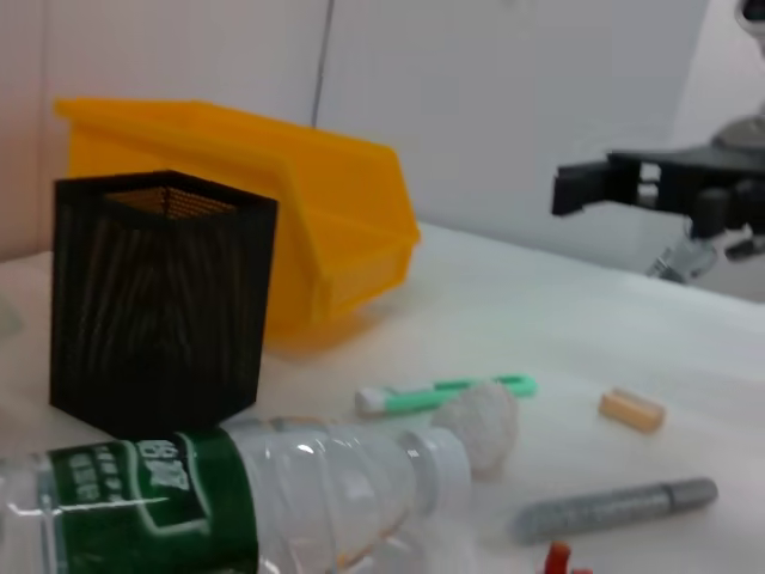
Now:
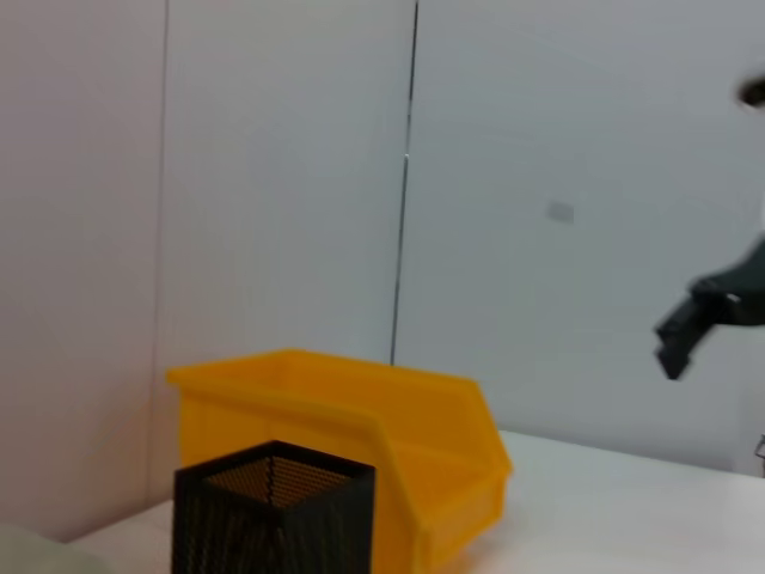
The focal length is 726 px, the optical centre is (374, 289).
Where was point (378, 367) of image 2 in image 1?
[293, 128]
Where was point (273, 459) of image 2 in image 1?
[168, 190]
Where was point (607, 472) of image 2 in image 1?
[510, 262]
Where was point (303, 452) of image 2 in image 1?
[201, 184]
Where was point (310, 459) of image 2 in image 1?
[209, 192]
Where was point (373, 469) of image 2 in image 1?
[276, 203]
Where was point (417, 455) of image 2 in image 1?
[327, 219]
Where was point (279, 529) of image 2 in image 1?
[168, 241]
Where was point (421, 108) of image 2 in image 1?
out of view
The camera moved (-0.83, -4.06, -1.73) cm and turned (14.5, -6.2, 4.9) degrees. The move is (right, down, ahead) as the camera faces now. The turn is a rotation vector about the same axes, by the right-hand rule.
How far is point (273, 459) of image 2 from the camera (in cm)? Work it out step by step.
In image 1: (168, 190)
Lens distortion: small
With the camera's turn undone = (168, 190) rotated by (-14.5, 6.2, -4.9) degrees = (251, 389)
Parallax in y = 389 - 459 = -70 px
Pixels from centre = 389 - 289 = 100 px
Depth = (focal length * move down - pixels from centre * move ahead) / parallax = (726 * (-4.06) - 100 * (-1.73)) / (-70) = (-2947.56 - (-173)) / (-70) = -2774.56 / (-70) = 39.6 cm
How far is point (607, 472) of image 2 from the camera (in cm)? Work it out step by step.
In image 1: (510, 262)
Lens distortion: small
With the camera's turn undone = (510, 262) rotated by (-14.5, 6.2, -4.9) degrees = (603, 434)
Parallax in y = 434 - 472 = -38 px
Pixels from centre = 434 - 289 = 145 px
Depth = (focal length * move down - pixels from centre * move ahead) / parallax = (726 * (-4.06) - 145 * (-1.73)) / (-38) = (-2947.56 - (-250.85)) / (-38) = -2696.71 / (-38) = 71.0 cm
